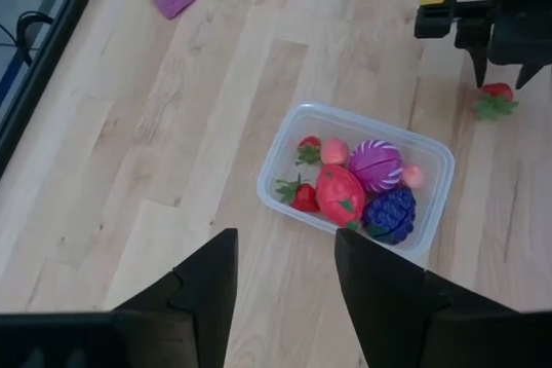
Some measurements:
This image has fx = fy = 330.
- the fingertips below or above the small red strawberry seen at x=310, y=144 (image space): below
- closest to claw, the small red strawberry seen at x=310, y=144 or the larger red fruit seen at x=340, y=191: the larger red fruit
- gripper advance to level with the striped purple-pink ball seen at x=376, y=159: 22.2 cm
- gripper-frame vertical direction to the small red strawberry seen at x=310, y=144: down
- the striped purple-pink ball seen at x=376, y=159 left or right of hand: right
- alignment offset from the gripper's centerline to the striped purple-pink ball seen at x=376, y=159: right 10.5 cm and down 3.0 cm
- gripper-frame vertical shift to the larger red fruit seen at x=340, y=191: down 5.8 cm
